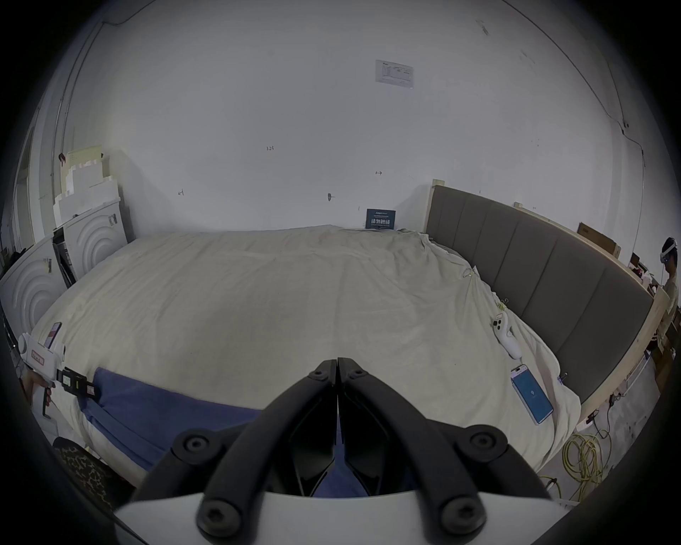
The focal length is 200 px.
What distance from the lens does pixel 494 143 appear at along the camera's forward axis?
923 mm

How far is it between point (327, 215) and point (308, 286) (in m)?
0.671

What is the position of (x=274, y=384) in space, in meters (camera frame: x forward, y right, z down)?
(0.320, -0.121, 0.203)

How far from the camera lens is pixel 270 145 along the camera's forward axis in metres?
0.921

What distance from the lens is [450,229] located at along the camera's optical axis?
83.7 cm

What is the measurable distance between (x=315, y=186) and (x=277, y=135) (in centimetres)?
36.7

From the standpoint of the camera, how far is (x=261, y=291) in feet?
1.818

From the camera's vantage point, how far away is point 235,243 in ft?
2.859

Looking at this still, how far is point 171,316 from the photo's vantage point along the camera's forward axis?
1.359ft

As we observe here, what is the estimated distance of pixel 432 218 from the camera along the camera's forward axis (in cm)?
101.8

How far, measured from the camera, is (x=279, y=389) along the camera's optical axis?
0.312m

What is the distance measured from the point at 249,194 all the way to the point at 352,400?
1.221 metres

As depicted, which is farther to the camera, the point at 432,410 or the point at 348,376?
the point at 432,410

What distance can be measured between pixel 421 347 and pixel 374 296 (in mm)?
196

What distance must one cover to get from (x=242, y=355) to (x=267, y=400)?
0.386 ft

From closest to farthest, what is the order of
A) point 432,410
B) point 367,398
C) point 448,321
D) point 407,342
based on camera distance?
point 367,398, point 432,410, point 407,342, point 448,321

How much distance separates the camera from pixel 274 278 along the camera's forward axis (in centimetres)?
61.7

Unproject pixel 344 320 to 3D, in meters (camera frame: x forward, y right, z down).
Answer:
(0.472, 0.008, 0.114)

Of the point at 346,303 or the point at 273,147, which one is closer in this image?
the point at 346,303

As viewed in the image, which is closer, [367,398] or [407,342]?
[367,398]

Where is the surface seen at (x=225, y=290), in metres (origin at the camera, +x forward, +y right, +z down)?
(0.544, -0.347, 0.053)

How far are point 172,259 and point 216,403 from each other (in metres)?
0.744

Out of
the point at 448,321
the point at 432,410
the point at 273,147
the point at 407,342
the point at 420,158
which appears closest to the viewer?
the point at 432,410
